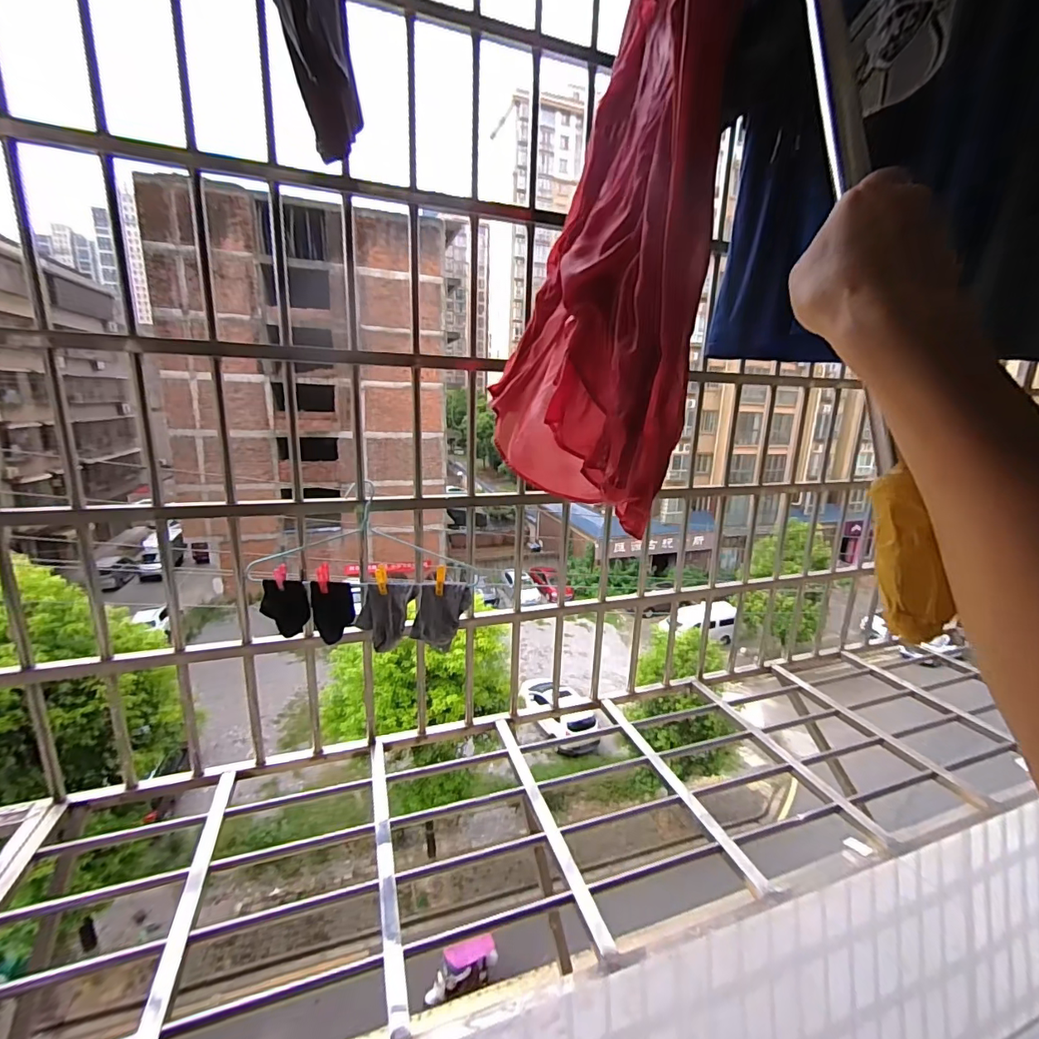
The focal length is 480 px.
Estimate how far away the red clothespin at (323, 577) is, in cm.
88.4
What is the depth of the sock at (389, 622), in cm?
89.8
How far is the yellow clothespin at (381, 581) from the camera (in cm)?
88.8
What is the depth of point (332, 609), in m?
0.898
